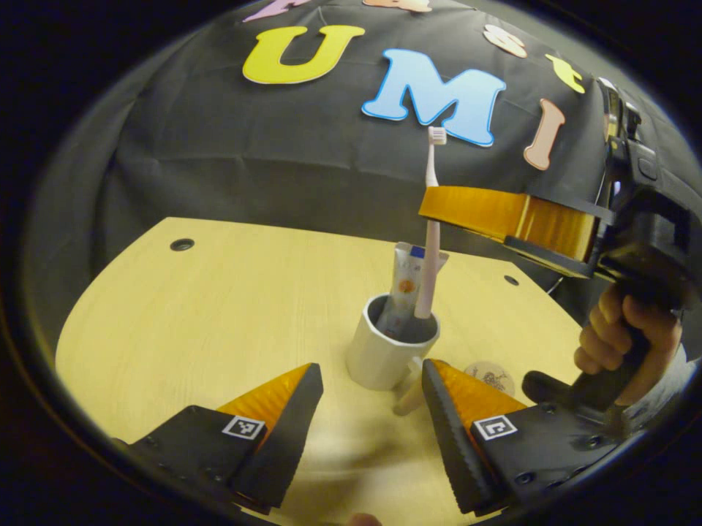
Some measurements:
sensor-to-wooden desktop @ 214,307 distance	31.8 cm
shallower of the toothpaste tube @ 406,280 and the round coaster @ 490,376	The toothpaste tube
excess range of the spot at 215,334 relative to the white cup @ 385,353	6.5 cm
farthest of the spot at 542,339 and the spot at 517,283	The spot at 517,283
the spot at 262,356 camera distance	26.6 cm
